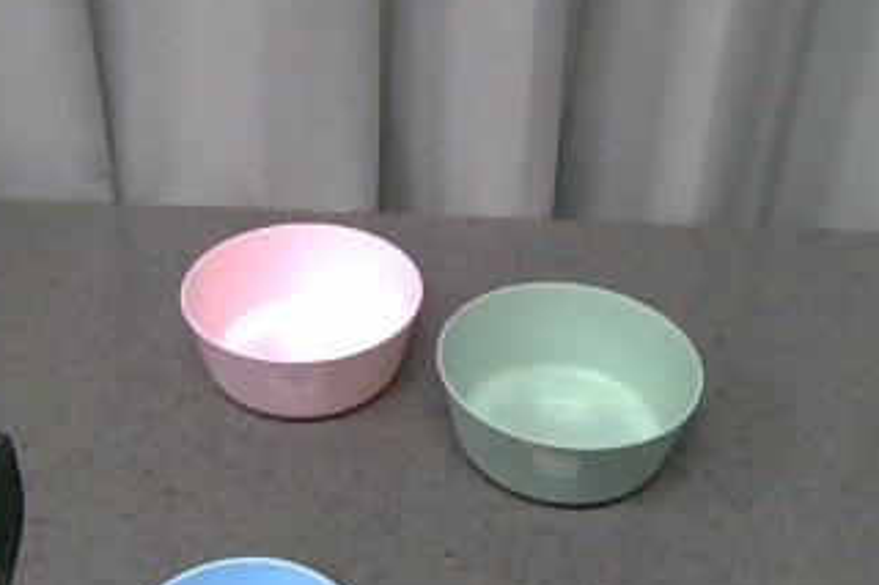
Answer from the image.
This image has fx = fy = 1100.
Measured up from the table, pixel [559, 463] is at 0.031 metres.
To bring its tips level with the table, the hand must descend 0.283 metres.
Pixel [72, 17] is 0.126 metres above the table.
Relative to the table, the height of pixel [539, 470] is 0.024 metres.
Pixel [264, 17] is 0.134 metres above the table.
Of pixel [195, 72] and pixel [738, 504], pixel [195, 72] is higher.
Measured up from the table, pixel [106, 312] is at 0.000 metres.
